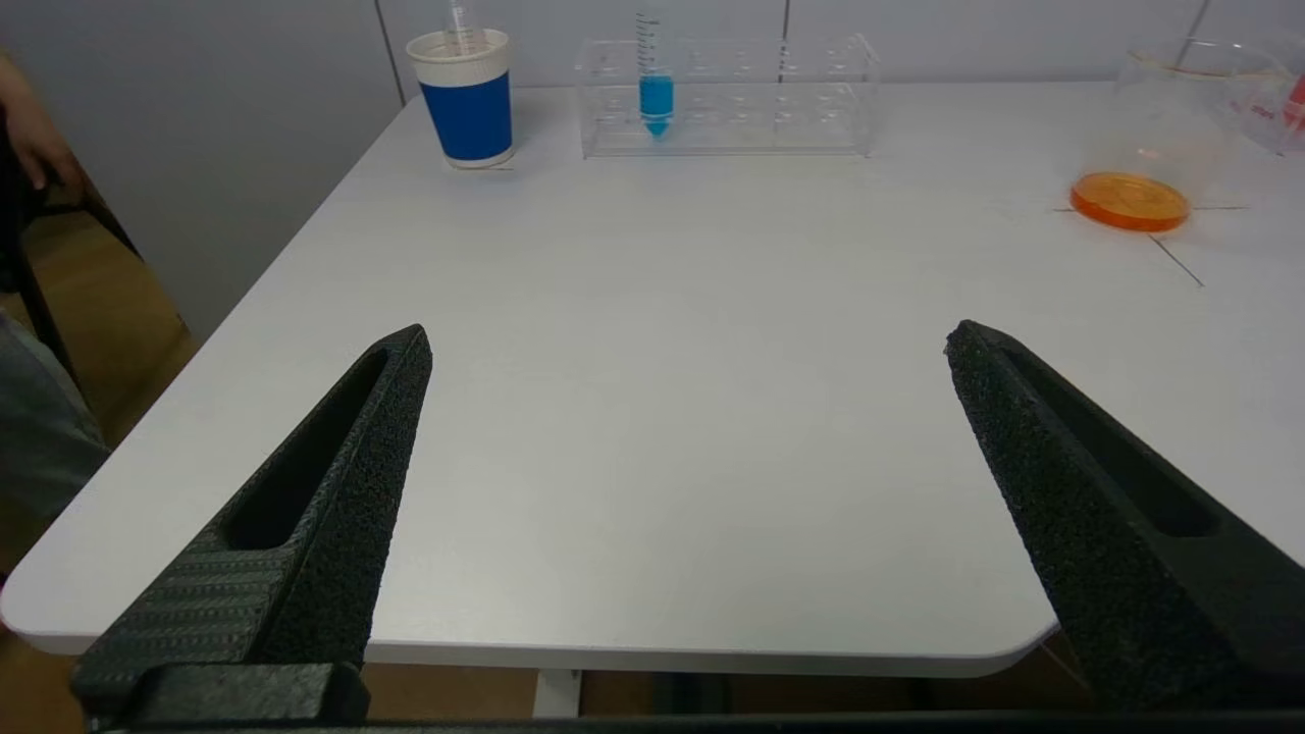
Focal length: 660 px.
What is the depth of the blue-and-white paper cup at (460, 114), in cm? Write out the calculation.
Actual size ≈ 8.7 cm
Opposite edges: (458, 56), (463, 167)
Size in pixels = √((463 − 458)² + (167 − 56)²) = 111 px
Depth = focal length × actual size ÷ size in pixels = 660 × 8.7 ÷ 111 = 51.7 cm
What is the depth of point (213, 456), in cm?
32.1
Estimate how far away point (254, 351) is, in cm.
38.0
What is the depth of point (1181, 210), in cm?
44.1
